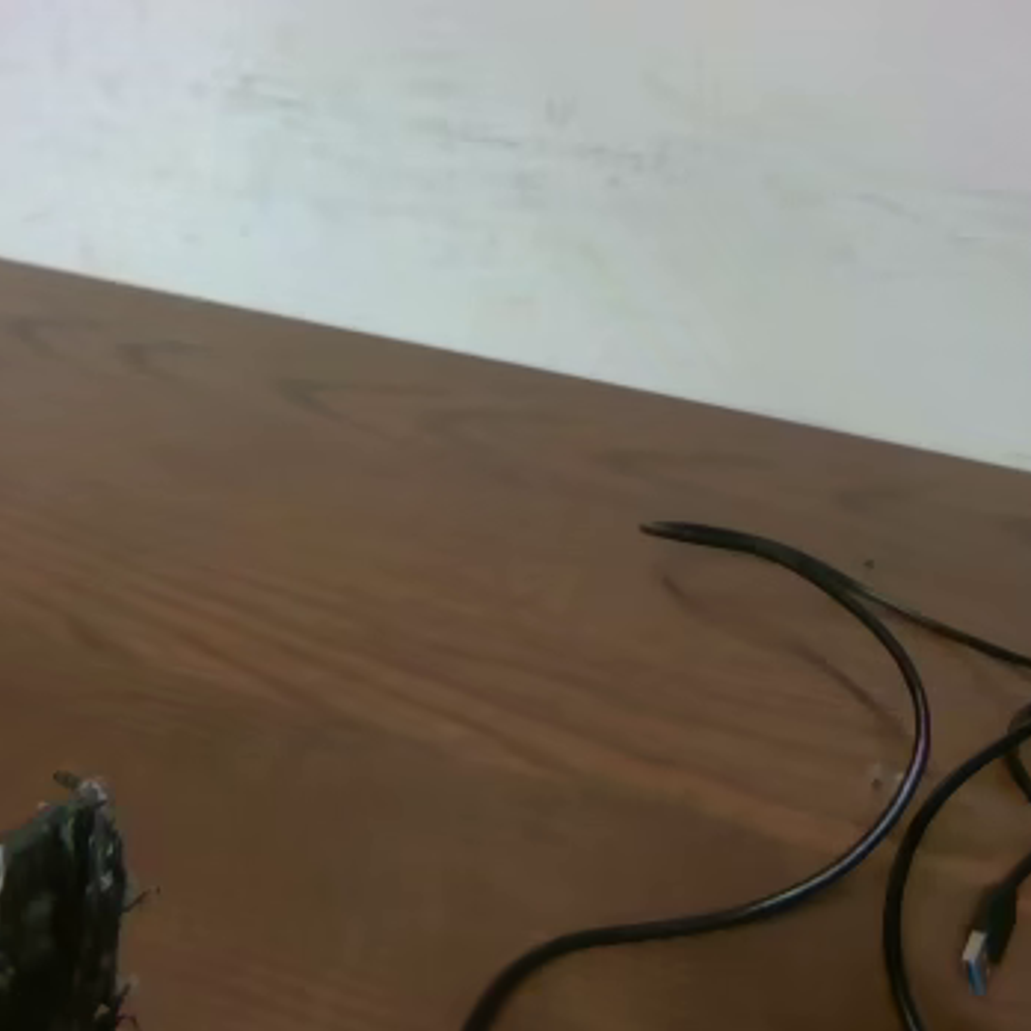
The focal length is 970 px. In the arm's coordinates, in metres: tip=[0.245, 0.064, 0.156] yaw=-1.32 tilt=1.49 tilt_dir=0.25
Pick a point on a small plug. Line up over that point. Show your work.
Small plug: pixel (982, 952)
Spot straight below the gripper: below the image
Error right in the image ≈ 0.135 m
Error up in the image ≈ 0.122 m
Image right, in the arm's axes = (cos(yaw), sin(yaw)) = (cos(-1.32), sin(-1.32)) = (0.248, -0.969)
Image up, in the arm's axes = (-sin(yaw), cos(yaw)) = (0.969, 0.248)
Move = error right * image right + error up * image up = 0.135 * (0.248, -0.969) + 0.122 * (0.969, 0.248) = (0.152, -0.101) m
Target = tip + move = (0.245, 0.064) + (0.152, -0.101) = (0.397, -0.037) m
Distance to move = sqrt(0.152^2 + (-0.101)^2) = 0.182 m
Already lined up (within 0.02 m)? 0.182 >= 0.02, so no
